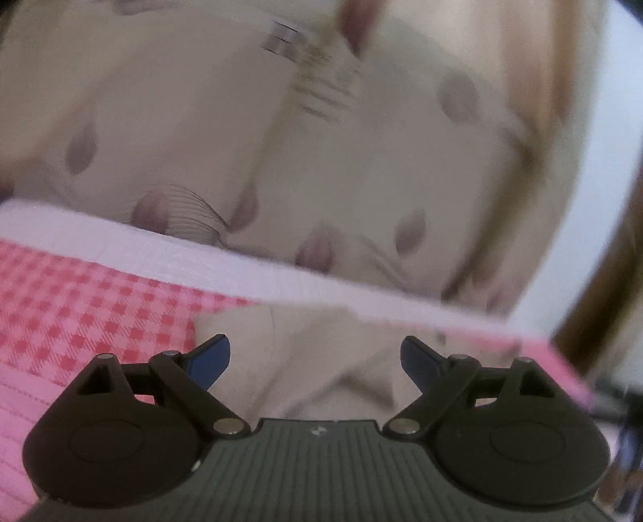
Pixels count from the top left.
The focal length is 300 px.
**Would you say the spot at pixel (482, 163) lies more than 800 mm from where the camera is?**
No

**Would you say the small beige garment at (314, 361) lies more than 400 mm from where the camera is?**
No

**Would you say the pink checked cloth at (89, 297) lies more than 400 mm from where the camera is?**
No

**Would you say the spot at pixel (193, 107) lies more than 600 mm from where the camera is?**
No

**Would you say the spot at pixel (93, 315) lies more than 400 mm from where the camera is?**
No

**Would you say the spot at pixel (188, 143) lies more than 800 mm from where the camera is?**
No

